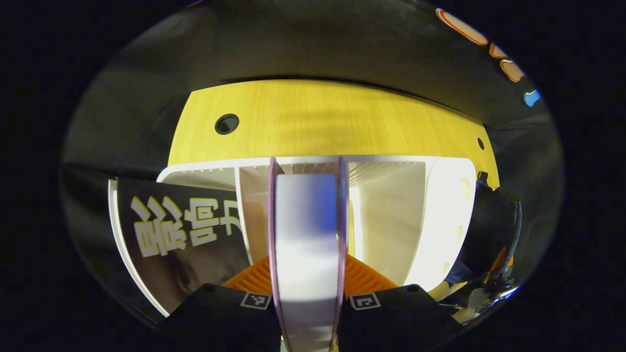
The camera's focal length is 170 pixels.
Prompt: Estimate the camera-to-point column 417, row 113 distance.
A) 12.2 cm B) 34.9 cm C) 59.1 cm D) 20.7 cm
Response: B) 34.9 cm

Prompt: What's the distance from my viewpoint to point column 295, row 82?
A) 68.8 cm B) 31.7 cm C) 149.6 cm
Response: B) 31.7 cm

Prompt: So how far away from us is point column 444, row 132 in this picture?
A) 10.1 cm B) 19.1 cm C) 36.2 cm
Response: C) 36.2 cm

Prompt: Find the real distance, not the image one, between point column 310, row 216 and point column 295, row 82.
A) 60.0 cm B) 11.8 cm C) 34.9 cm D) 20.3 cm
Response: C) 34.9 cm

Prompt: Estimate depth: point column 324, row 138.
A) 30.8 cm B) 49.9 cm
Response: A) 30.8 cm

